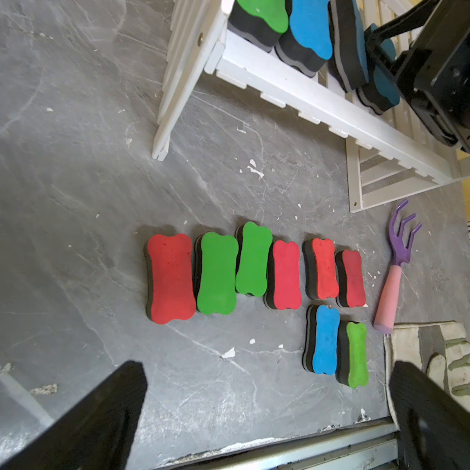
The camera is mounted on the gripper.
Prompt: Determine whether the gripper is lined up with the red eraser at pixel (172, 304) to a tolerance of 5.1cm.
Response: no

Prompt: The green eraser at pixel (255, 237), left or right of the fingertips, and how much?
Response: 0.8cm left

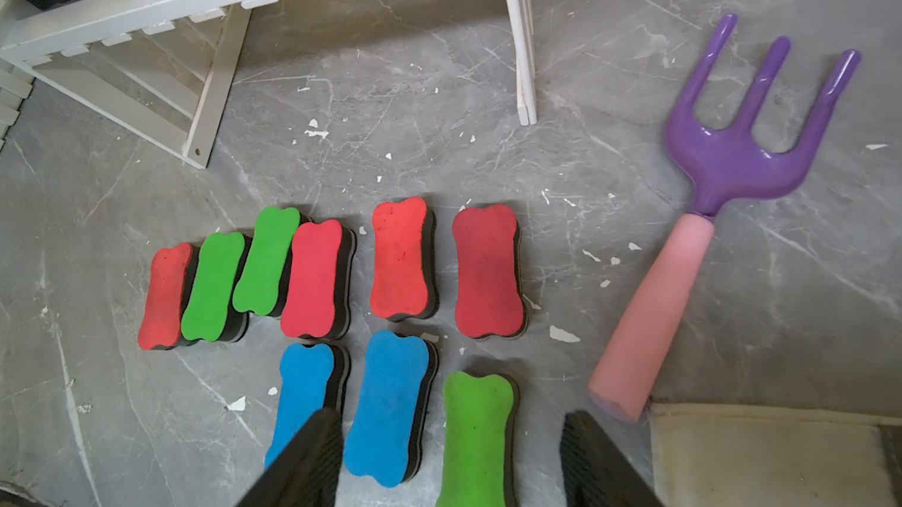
Prompt: The blue eraser at pixel (381, 444), left or right of the fingertips, and how much?
Response: 3.4cm left

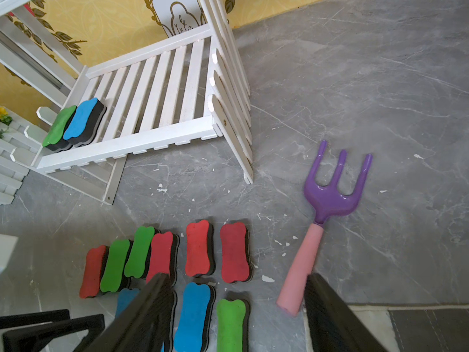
Prompt: The purple garden fork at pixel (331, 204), left or right of the fingertips, and how much?
Response: 13.0cm right

